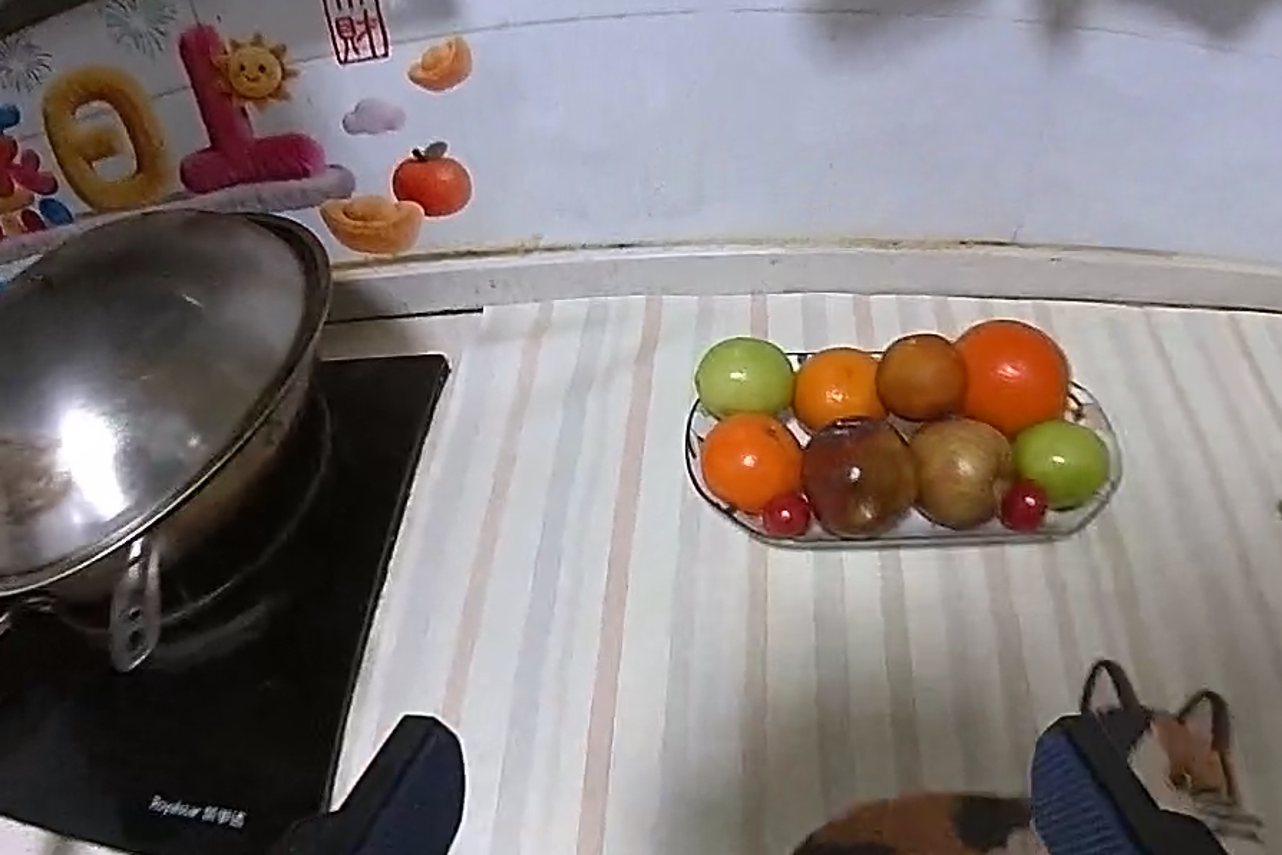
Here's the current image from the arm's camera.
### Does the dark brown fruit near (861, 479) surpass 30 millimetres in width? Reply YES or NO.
YES

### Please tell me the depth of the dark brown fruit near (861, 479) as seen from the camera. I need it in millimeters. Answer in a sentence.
The camera is 462 millimetres from the dark brown fruit near (861, 479).

